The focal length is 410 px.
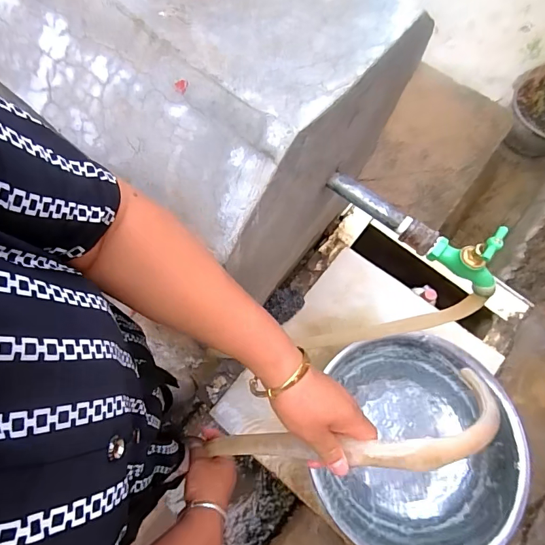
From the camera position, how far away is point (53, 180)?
23.2 cm

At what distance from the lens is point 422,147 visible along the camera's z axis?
143.2 centimetres

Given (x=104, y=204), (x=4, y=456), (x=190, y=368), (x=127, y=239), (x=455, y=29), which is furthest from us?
(x=455, y=29)

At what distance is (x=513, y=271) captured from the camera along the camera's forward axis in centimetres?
143.4

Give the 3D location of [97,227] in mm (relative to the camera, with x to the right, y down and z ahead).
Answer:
(-122, -32, 271)

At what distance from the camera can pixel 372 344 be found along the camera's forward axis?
78.2 centimetres

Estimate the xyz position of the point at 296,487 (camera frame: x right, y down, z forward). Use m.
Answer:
(0.035, 0.381, 0.789)

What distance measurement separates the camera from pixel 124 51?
0.361 meters

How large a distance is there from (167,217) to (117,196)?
0.145 feet

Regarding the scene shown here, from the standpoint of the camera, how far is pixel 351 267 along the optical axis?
35.99 inches

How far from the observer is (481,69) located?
73.20 inches

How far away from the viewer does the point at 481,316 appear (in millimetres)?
950

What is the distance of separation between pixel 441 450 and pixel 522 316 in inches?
26.22

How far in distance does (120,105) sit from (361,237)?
70.4cm

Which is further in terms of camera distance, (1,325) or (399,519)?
(399,519)

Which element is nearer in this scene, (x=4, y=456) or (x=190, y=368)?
(x=4, y=456)

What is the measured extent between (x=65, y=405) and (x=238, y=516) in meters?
1.202

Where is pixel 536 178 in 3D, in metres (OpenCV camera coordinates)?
(1.043, -0.389, 1.746)

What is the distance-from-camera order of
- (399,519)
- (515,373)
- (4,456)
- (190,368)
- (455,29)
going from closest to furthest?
(4,456), (399,519), (515,373), (190,368), (455,29)

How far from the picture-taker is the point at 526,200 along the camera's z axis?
1683 mm

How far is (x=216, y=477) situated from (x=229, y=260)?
28.5 cm

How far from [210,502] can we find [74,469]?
1.035 feet
